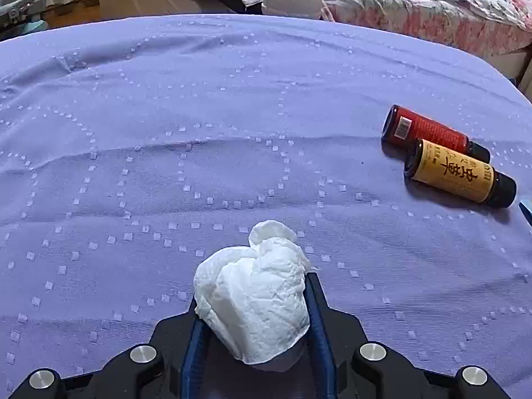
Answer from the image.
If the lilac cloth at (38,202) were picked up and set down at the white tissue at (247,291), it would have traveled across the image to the right.
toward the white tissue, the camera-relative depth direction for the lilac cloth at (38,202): closer
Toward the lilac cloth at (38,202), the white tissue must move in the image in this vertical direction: up.
